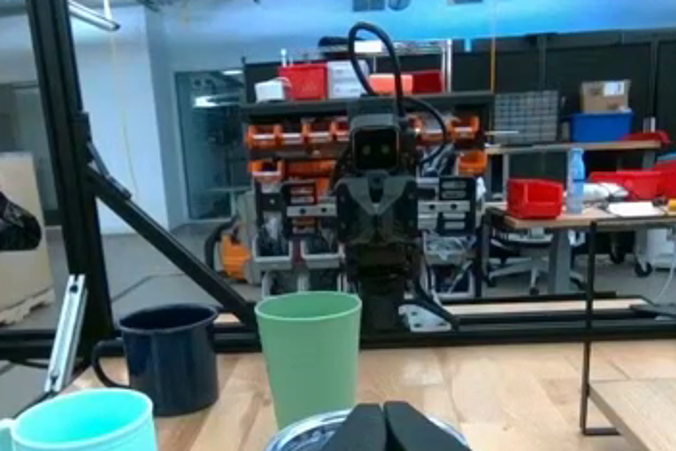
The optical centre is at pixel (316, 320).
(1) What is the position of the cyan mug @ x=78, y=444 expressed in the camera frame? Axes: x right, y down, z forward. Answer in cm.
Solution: (-13.8, 7.1, 35.5)
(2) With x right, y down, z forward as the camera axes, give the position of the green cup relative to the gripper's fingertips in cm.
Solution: (-1.7, -1.8, 35.2)
